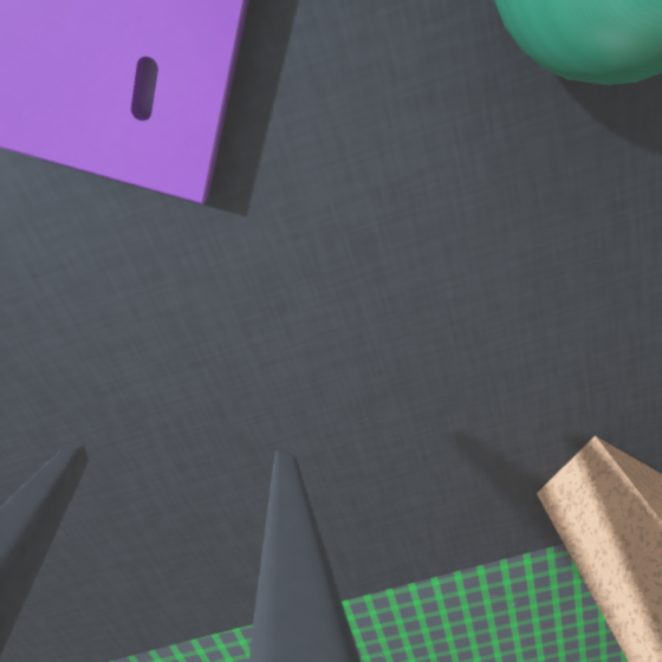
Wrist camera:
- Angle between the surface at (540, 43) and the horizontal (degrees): 77 degrees
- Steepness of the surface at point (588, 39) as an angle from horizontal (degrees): 57 degrees
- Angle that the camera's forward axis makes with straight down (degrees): 27 degrees
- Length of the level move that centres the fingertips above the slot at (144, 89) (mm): 53 mm
